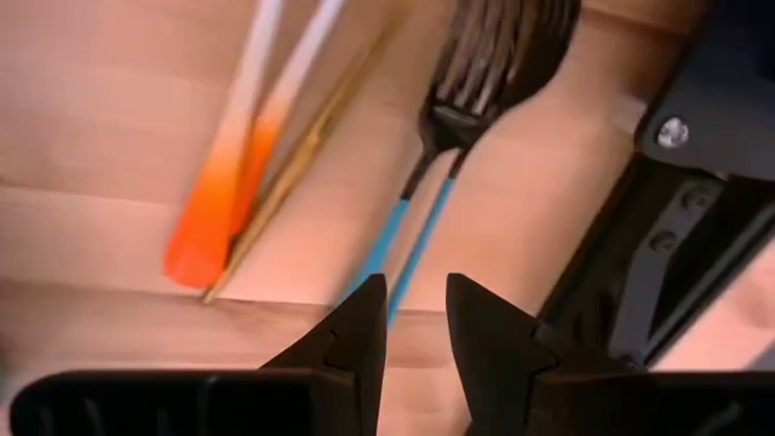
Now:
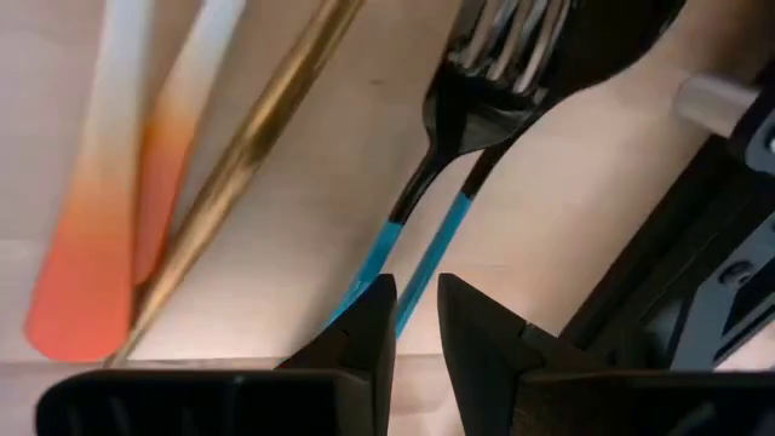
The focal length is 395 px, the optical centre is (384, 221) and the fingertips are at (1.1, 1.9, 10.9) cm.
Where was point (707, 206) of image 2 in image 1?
[639, 191]
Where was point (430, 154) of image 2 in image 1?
[423, 152]
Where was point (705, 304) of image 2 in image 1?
[641, 266]
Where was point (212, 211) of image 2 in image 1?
[283, 188]
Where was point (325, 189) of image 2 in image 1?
[355, 175]
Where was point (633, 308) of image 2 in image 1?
[592, 275]
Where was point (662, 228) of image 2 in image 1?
[610, 211]
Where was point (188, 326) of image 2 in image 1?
[260, 273]
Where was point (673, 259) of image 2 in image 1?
[618, 234]
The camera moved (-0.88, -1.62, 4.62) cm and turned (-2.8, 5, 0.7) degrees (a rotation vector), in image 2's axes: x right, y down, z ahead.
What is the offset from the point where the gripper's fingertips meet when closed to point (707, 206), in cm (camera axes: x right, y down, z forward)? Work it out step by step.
Same point in image 1: (639, 191)
Lens distortion: small
With the camera's turn undone = (639, 191) rotated by (2.8, -5, -0.7) degrees = (593, 171)
Disparity in x = 593 - 707 = -114 px
Pixels from centre = 593 - 384 = 209 px
Depth = (focal length * move right - pixels from centre * move ahead) / disparity = (395 * (-0.88) - 209 * 4.62) / (-114) = (-347.6 - 965.58) / (-114) = -1313.18 / (-114) = 11.5 cm
Right of the camera = (x - centre x) * depth / focal length = (707 - 384) * 11.5 / 395 = 9.4 cm
Down from the camera = (y - centre y) * depth / focal length = (206 - 221) * 11.5 / 395 = -0.4 cm
Offset = (right, down, depth) - fingertips = (9.4, -0.4, 11.5) - (1.1, 1.9, 10.9) = (8.3, -2.3, 0.6) cm
Between the fingers? no
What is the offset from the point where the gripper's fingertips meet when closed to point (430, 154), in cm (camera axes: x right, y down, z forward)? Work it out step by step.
Same point in image 1: (423, 152)
Lens distortion: small
With the camera's turn undone = (423, 152) rotated by (2.8, -5, -0.7) degrees = (388, 132)
Disparity in x = 388 - 430 = -42 px
Pixels from centre = 388 - 384 = 4 px
Depth = (focal length * move right - pixels from centre * move ahead) / disparity = (395 * (-0.88) - 4 * 4.62) / (-42) = (-347.6 - 18.48) / (-42) = -366.08 / (-42) = 8.7 cm
Right of the camera = (x - centre x) * depth / focal length = (430 - 384) * 8.7 / 395 = 1.0 cm
Down from the camera = (y - centre y) * depth / focal length = (154 - 221) * 8.7 / 395 = -1.5 cm
Offset = (right, down, depth) - fingertips = (1.0, -1.5, 8.7) - (1.1, 1.9, 10.9) = (-0.1, -3.4, -2.2) cm
Between the fingers? no
